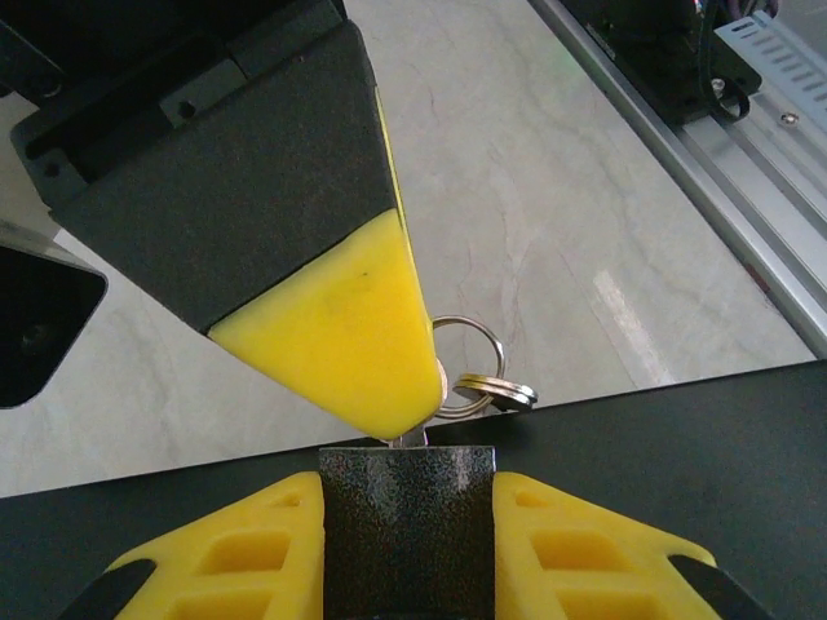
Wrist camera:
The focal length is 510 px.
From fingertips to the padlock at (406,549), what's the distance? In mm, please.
10
